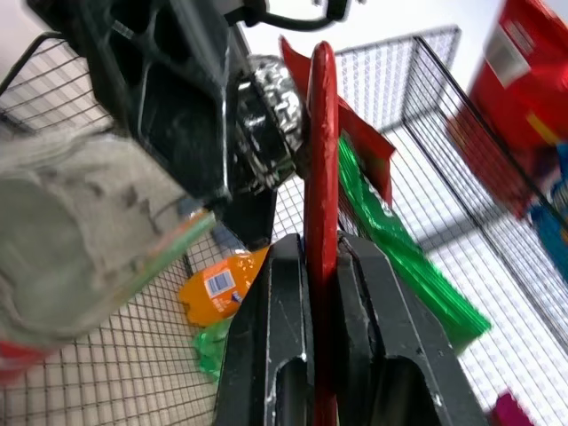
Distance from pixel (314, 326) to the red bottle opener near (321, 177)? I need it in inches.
I'd say 1.2 inches.

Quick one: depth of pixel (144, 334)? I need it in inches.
Pixel (144, 334) sits about 10.9 inches away.

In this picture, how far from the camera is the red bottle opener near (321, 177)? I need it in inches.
It's 2.8 inches away.

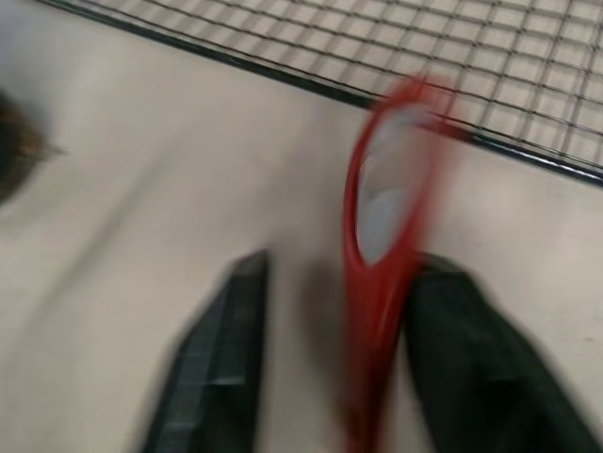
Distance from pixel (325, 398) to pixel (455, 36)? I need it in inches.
I'd say 5.7 inches.

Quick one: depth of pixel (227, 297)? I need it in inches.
Pixel (227, 297) sits about 2.9 inches away.

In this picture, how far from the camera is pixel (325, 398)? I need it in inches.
It's 3.3 inches away.

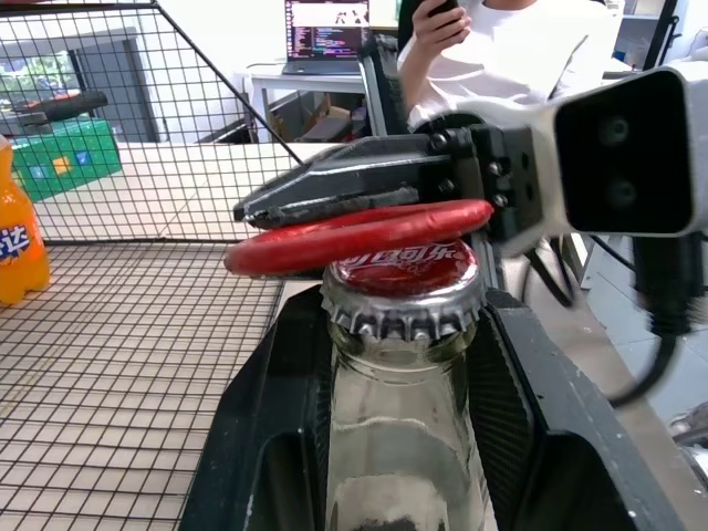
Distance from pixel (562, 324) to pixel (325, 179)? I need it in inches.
I'd say 10.8 inches.

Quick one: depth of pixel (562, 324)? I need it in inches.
Pixel (562, 324) sits about 12.2 inches away.

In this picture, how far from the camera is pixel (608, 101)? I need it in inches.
It's 4.5 inches away.

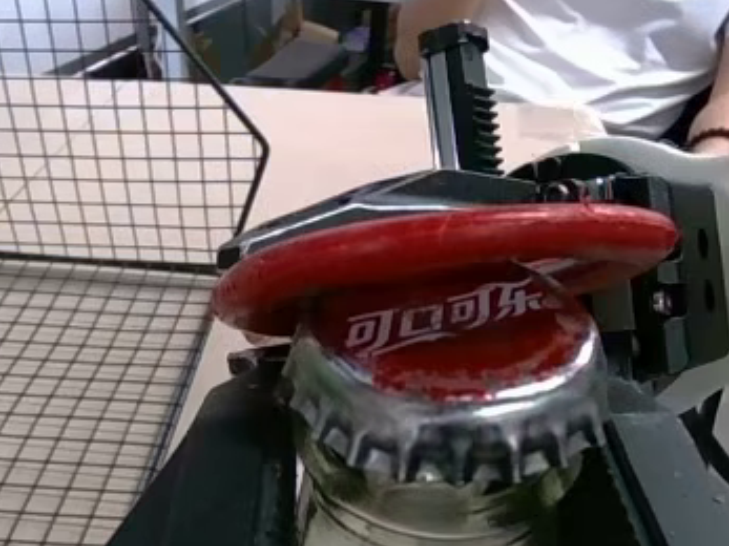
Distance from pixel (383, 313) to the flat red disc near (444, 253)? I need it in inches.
I'd say 0.3 inches.

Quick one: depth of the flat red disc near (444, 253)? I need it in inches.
The flat red disc near (444, 253) sits about 2.8 inches away.

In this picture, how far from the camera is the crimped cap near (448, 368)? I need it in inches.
It's 2.6 inches away.

